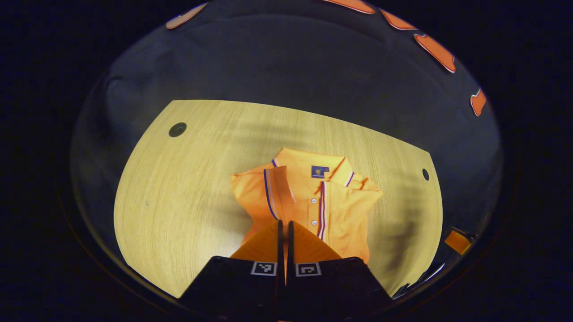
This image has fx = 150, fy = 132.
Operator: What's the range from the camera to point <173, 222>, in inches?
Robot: about 7.9 in
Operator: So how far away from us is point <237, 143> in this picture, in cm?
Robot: about 31.6 cm
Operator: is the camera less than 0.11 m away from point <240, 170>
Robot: no
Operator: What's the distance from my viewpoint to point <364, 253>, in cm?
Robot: about 20.7 cm
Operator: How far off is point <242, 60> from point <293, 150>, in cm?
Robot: about 27.0 cm
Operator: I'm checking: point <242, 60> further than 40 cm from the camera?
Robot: no
